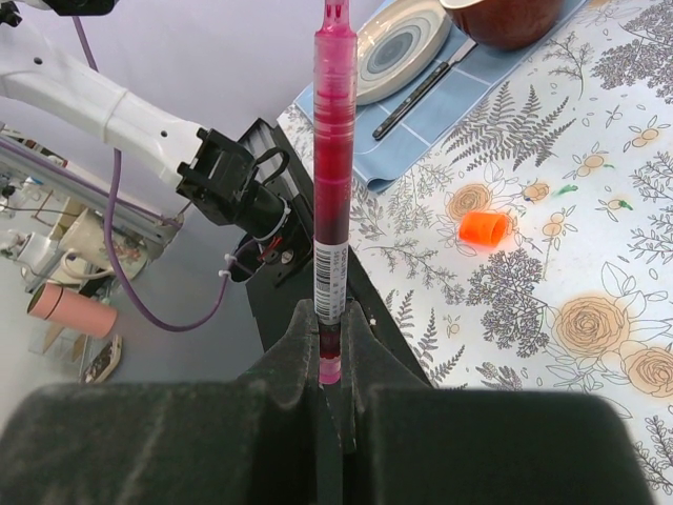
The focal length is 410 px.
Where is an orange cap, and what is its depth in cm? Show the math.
Position in the image: (482, 228)
Endpoints: (460, 228), (506, 230)
Size in pixels = sqrt((506 - 460)**2 + (230 - 228)**2) = 46 px
Real size ~ 3.5 cm
Distance from the camera = focal length * real size / size in pixels = 410 * 3.5 / 46 = 31.2 cm
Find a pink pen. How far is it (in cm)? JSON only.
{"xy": [334, 39], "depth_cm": 8.6}
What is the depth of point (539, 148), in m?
0.340
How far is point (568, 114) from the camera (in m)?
0.338
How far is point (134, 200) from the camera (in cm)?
77.5
